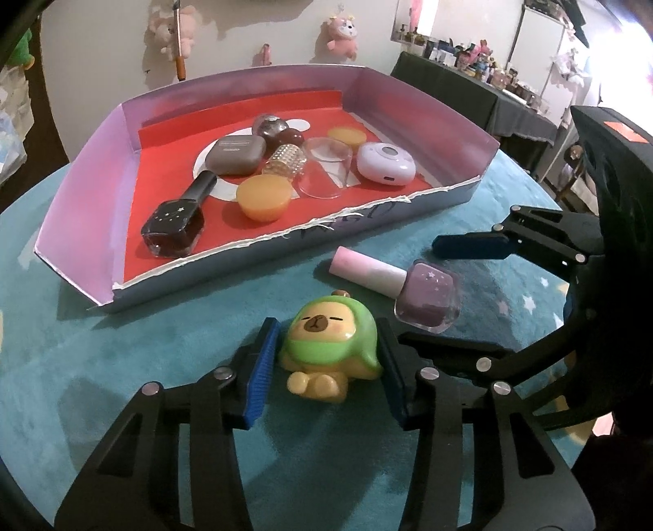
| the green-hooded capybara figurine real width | 4.0 cm. |
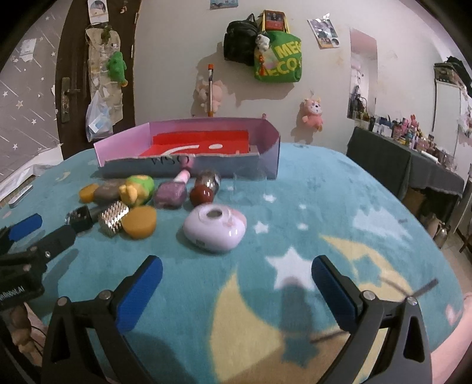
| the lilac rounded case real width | 4.9 cm. |
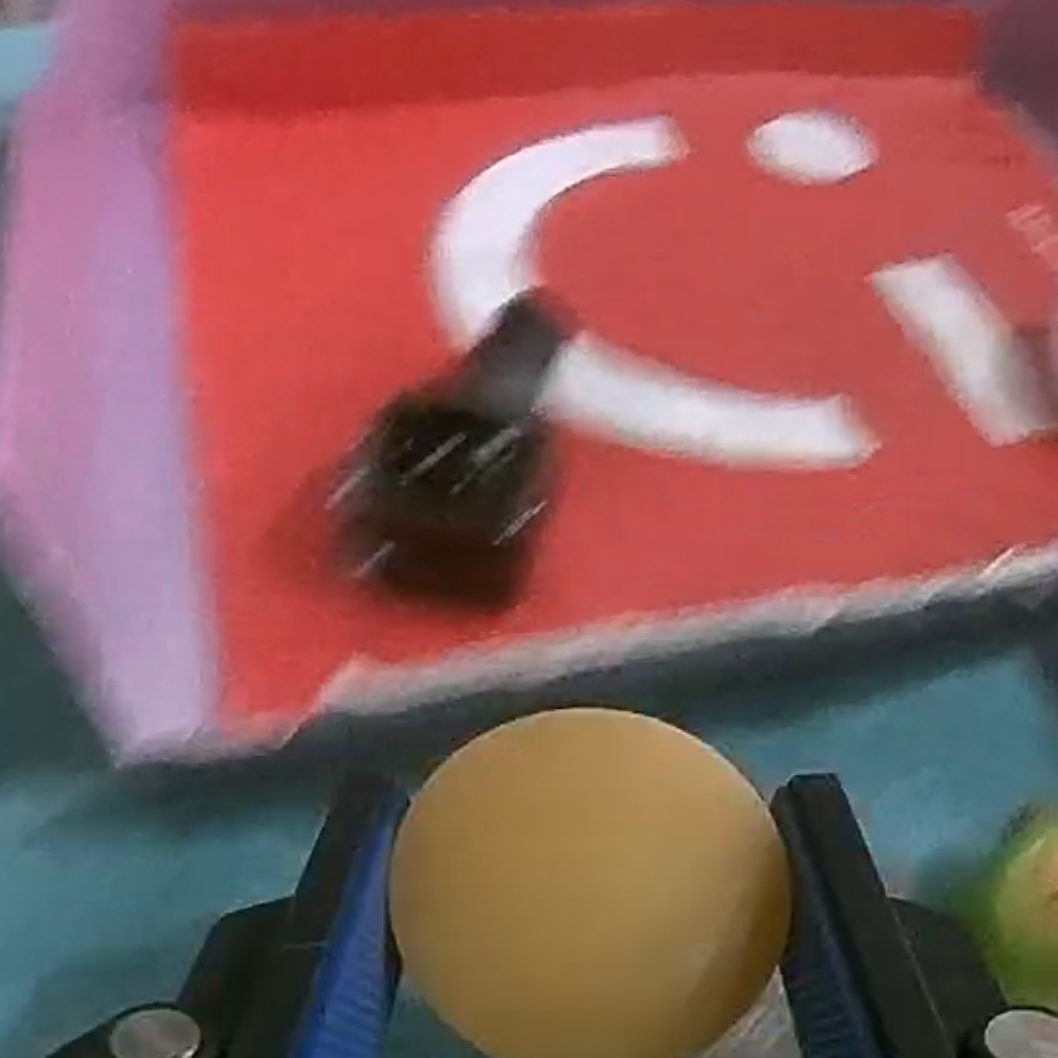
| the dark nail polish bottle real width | 3.3 cm. |
